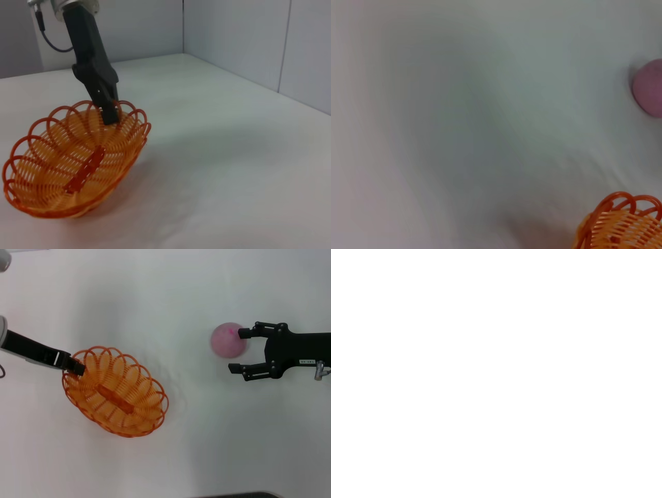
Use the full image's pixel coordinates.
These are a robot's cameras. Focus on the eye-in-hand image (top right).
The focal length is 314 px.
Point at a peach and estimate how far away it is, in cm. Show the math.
Position in the image: (650, 88)
Edge pixels: (647, 64), (647, 112)
Apparent span = 112 - 64 = 48 px
Physical span: about 5.2 cm
Depth = focal length * physical span / apparent span = 314 * 5.2 / 48 = 34.0 cm
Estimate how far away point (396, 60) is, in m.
0.229
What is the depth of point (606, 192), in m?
0.281
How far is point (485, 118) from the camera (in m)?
0.247
